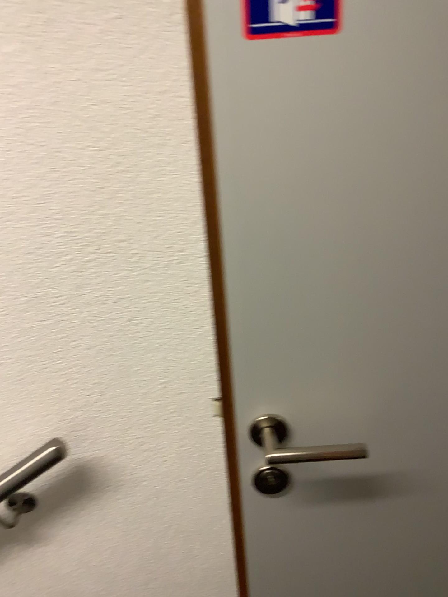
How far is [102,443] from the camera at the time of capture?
0.99 m

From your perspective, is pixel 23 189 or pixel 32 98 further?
pixel 23 189

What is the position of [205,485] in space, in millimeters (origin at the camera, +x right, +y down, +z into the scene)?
(-38, 419, 1075)

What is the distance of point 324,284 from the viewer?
58cm

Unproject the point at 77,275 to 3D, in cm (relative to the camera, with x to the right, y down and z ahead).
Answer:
(-25, -3, 83)

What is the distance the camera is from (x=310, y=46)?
48 centimetres

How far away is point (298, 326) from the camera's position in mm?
603

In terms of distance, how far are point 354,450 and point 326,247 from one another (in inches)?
11.3

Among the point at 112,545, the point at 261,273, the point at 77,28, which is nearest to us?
the point at 261,273

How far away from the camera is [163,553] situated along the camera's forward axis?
1131 millimetres

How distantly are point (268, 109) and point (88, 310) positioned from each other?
1.67 ft

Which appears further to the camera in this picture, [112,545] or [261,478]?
[112,545]

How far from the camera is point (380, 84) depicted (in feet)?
1.60

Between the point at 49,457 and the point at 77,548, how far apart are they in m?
0.30

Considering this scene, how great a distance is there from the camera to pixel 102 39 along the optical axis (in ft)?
2.28

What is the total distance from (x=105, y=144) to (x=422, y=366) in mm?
551

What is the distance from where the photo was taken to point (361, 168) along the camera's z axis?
523 millimetres

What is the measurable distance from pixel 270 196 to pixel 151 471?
0.72 metres

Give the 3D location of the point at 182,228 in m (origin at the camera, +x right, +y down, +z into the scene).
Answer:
(-0.07, -0.11, 0.83)

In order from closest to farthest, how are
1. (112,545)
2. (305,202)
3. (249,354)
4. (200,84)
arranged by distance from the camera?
(305,202)
(249,354)
(200,84)
(112,545)

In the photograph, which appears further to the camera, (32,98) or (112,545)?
(112,545)

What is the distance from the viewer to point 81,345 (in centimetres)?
89

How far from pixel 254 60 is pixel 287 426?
0.45 m
